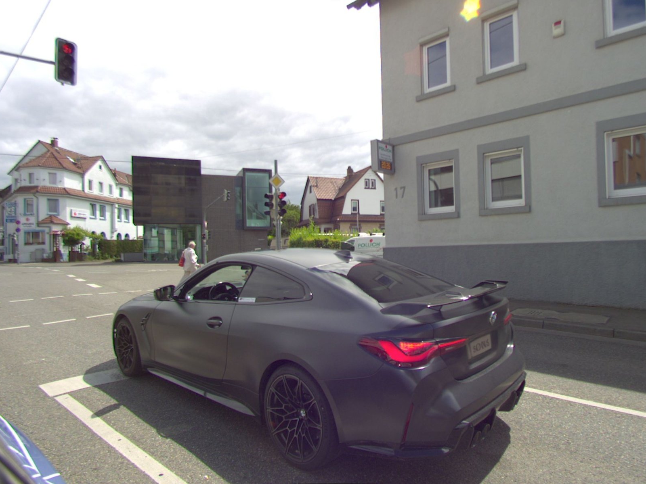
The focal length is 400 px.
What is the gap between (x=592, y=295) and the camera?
7.79 metres

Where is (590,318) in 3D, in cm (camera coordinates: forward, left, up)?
(696, -474, -131)

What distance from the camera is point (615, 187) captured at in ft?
25.4

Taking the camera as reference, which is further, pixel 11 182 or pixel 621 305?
pixel 11 182

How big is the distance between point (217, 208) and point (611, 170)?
37218 millimetres

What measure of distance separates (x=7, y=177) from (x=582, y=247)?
192 ft

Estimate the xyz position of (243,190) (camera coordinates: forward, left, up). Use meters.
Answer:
(41.83, 8.18, 5.11)

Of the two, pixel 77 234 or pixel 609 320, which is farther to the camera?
pixel 77 234

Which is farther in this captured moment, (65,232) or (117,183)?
(117,183)

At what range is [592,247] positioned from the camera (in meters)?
7.79

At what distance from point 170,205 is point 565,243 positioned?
1449 inches

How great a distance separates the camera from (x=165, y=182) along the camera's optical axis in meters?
39.1

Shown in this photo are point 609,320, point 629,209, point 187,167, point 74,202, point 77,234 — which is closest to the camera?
point 609,320

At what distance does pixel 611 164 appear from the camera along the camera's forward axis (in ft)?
25.5

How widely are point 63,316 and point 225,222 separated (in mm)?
33190

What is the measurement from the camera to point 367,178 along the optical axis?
154 feet

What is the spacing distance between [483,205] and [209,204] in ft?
115

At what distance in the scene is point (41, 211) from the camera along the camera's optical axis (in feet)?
147

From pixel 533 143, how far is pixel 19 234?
46.7 meters

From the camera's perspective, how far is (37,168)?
44.9 meters

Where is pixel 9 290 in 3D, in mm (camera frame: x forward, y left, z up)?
(13510, 10184, -1538)

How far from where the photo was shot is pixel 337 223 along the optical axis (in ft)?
147

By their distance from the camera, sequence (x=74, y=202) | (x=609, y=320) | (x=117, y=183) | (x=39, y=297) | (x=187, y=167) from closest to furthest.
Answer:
(x=609, y=320)
(x=39, y=297)
(x=187, y=167)
(x=74, y=202)
(x=117, y=183)
